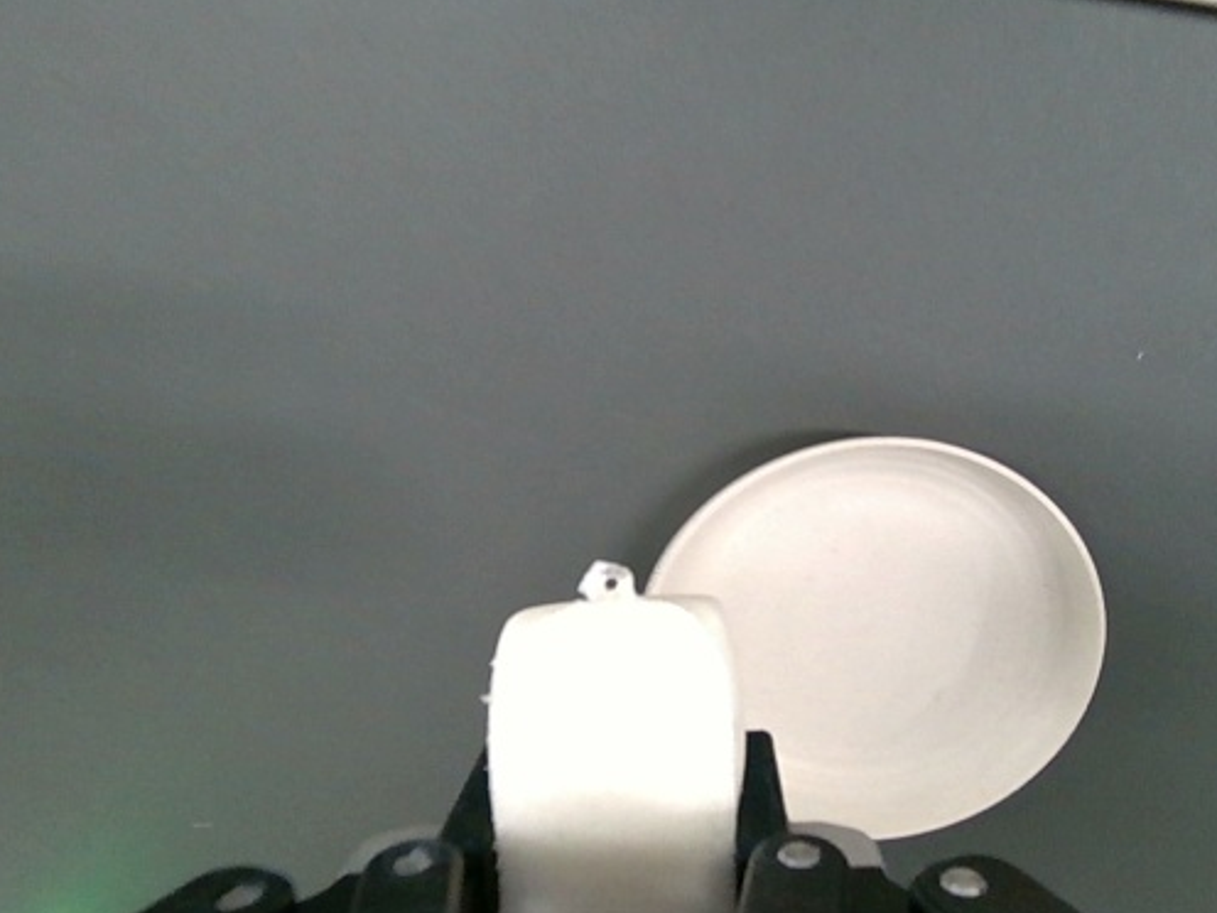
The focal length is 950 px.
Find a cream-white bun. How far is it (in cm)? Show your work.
Pixel: (614, 764)
Opposite edges: (489, 806), (734, 806)
Size in pixels = 734 - 489 = 245 px
Physical size ≈ 3.7 cm
Depth = focal length · physical size / size in pixels = 950 · 3.7 / 245 = 14.3 cm
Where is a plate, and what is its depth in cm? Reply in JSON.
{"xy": [916, 629], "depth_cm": 42.7}
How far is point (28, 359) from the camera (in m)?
0.392
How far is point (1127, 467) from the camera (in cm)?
39.8
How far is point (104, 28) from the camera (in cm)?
34.7
